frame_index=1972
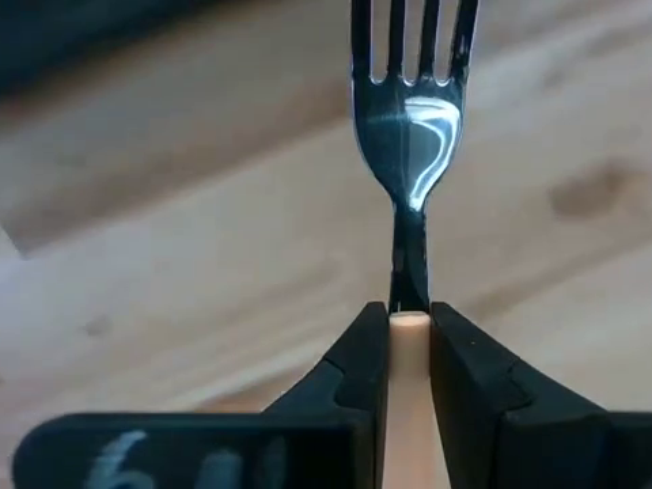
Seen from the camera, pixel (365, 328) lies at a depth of 3.5 inches.
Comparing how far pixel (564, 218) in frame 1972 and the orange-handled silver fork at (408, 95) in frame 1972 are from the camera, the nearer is the orange-handled silver fork at (408, 95) in frame 1972.
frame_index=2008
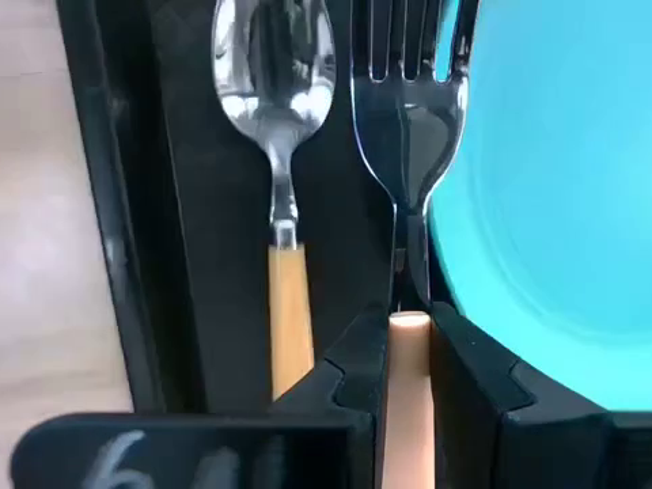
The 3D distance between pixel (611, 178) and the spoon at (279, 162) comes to 5.7 inches.
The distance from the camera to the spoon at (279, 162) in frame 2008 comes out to 6.4 inches.
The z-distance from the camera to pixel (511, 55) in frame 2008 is 6.4 inches.
